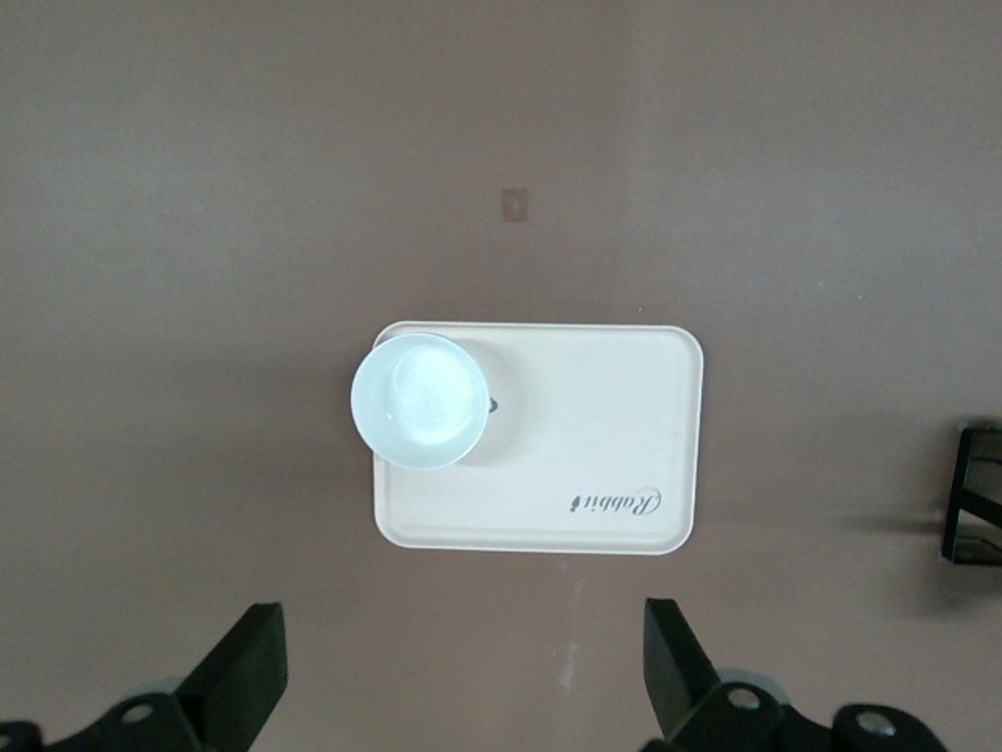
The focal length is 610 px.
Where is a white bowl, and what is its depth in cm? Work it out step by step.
Pixel: (417, 403)
Endpoints: (351, 401), (490, 401)
Apparent span = 490 - 351 = 139 px
True span ~ 12.0 cm
Distance = focal length * true span / apparent span = 610 * 12.0 / 139 = 52.7 cm
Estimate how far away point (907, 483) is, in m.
0.574
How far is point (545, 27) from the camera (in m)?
0.524
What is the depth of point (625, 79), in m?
0.528
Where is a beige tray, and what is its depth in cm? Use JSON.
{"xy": [594, 423], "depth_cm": 57.3}
